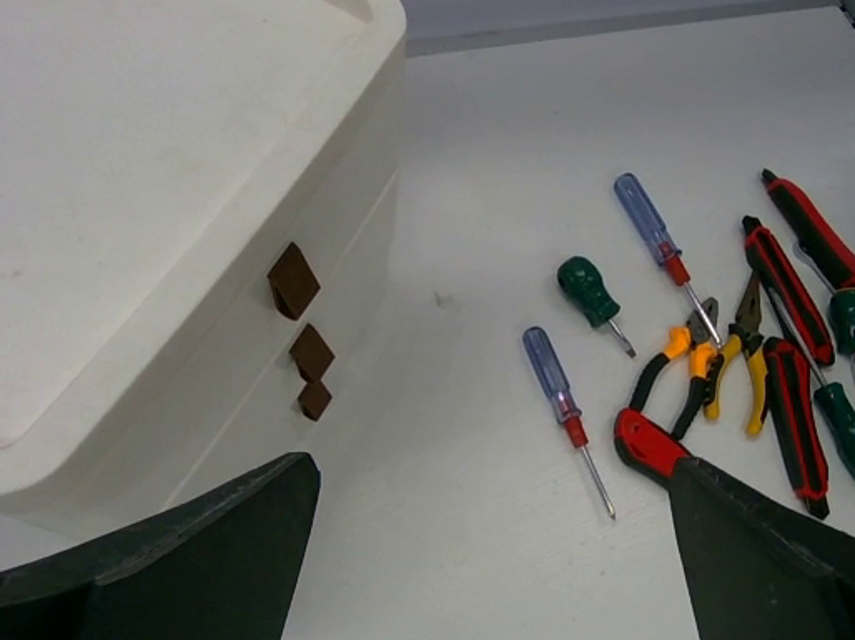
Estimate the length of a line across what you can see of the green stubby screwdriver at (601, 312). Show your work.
Actual span ≈ 9.6 cm
Opposite edges: (568, 262), (632, 358)
Span in pixels = √((632 − 568)² + (358 − 262)²) = 115 px
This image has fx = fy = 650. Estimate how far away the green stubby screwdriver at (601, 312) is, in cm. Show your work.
Depth = focal length × actual span / span in pixels = 650 × 9.6 / 115 = 54.3 cm
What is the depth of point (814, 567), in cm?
8.2
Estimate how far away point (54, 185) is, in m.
0.24
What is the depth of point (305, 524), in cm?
14.5
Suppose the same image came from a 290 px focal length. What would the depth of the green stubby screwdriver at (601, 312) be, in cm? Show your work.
Depth = focal length × actual span / span in pixels = 290 × 9.6 / 115 = 24.2 cm
